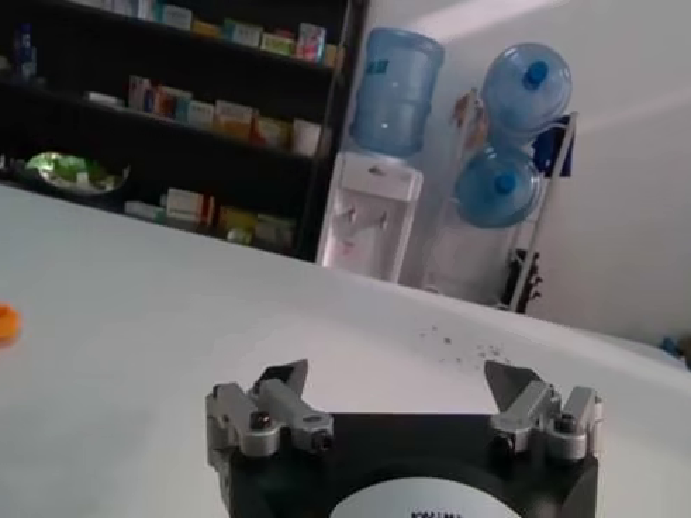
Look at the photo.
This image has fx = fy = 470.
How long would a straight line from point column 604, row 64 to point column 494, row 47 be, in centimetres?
~41 cm.
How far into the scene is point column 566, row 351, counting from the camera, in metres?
~0.57 m.
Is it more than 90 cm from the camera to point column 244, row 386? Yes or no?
No.
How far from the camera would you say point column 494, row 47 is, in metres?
~1.71 m.
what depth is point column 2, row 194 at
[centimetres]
~68 cm.
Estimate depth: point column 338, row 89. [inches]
~71 in.
